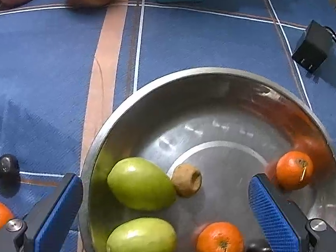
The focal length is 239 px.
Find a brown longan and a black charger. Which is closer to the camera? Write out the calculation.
Brown longan: pixel (186, 180), depth ≈ 17.9 cm
Black charger: pixel (312, 51), depth ≈ 25.0 cm
Compare the depths: 17.9 < 25.0
Closer: brown longan
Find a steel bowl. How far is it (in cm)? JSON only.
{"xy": [230, 124], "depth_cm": 22.8}
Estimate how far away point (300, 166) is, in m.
0.181
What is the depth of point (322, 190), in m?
0.187
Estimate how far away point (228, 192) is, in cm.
19.9
